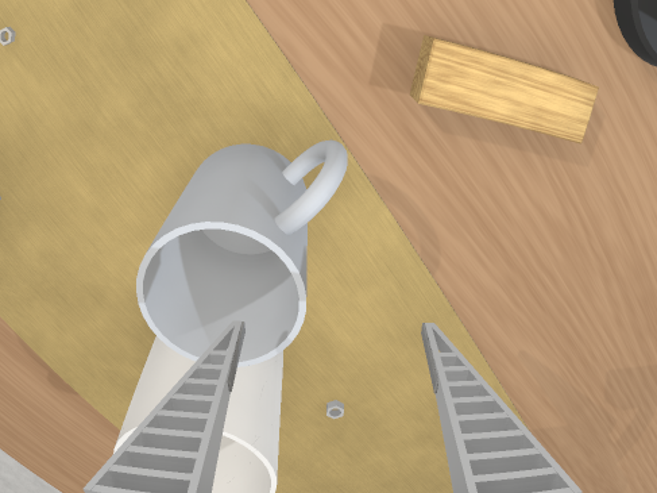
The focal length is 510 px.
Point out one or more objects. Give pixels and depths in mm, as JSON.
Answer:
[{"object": "mug", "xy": [234, 264], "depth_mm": 298}, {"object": "block", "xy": [502, 89], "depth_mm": 248}, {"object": "nut", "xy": [337, 407], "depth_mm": 370}]

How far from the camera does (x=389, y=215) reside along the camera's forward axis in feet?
1.01

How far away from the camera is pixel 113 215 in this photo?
0.987ft

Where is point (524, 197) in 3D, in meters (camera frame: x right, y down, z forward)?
(0.124, -0.030, 0.307)

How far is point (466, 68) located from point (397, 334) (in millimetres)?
186

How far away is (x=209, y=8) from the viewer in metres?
0.25

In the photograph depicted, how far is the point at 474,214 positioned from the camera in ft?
1.02

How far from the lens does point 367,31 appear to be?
259 millimetres

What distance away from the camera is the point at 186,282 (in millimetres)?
255

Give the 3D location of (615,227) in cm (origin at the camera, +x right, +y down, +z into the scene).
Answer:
(20.2, -1.2, 31.9)

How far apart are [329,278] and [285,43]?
0.485 ft

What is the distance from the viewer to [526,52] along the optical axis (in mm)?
264

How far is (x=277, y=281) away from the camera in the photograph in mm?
271
